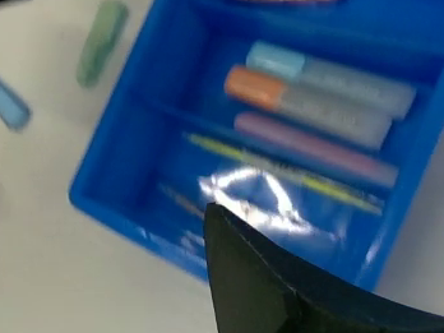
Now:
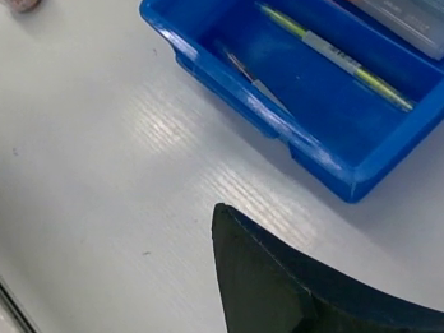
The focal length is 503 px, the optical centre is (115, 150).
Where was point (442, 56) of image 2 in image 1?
[380, 144]
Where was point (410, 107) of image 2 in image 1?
[370, 207]
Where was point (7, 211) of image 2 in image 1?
out of view
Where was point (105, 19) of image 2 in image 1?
[48, 187]
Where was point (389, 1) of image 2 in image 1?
[309, 103]
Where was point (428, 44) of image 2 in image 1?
[361, 135]
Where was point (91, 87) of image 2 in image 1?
[57, 262]
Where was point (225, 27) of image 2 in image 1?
[163, 166]
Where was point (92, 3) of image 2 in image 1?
[31, 172]
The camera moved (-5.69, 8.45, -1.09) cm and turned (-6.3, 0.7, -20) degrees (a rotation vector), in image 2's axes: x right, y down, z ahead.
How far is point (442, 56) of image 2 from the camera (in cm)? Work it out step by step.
Same point in image 1: (380, 144)
Lens distortion: small
With the camera's turn undone = (380, 144) rotated by (6.3, -0.7, 20) degrees = (367, 179)
Parallax in y = 179 - 56 = 123 px
Pixels from centre = 179 - 150 = 29 px
Depth = (focal length × move down - pixels from centre × move ahead) / parallax = (503 × 8.45 - 29 × (-1.09)) / 123 = (4250.35 - (-31.61)) / 123 = 4281.96 / 123 = 34.8 cm
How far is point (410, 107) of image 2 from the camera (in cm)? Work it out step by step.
Same point in image 1: (370, 207)
Lens distortion: small
With the camera's turn undone = (370, 207) rotated by (6.3, -0.7, 20) degrees = (334, 233)
Parallax in y = 233 - 107 = 126 px
Pixels from centre = 233 - 150 = 83 px
Depth = (focal length × move down - pixels from centre × move ahead) / parallax = (503 × 8.45 - 83 × (-1.09)) / 126 = (4250.35 - (-90.47)) / 126 = 4340.82 / 126 = 34.5 cm
